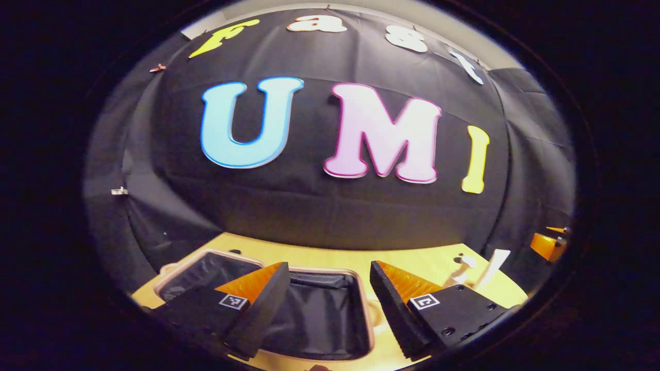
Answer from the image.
How far does pixel x=404, y=208 lie from the point of view of this shot in cm? No need to be exact.
=> 49
How far does pixel x=329, y=121 lie from the point of view of this shot in cm? No need to be exact.
=> 40
How far does pixel x=257, y=112 lie from the point of view of this shot in cm? No need to be exact.
=> 39
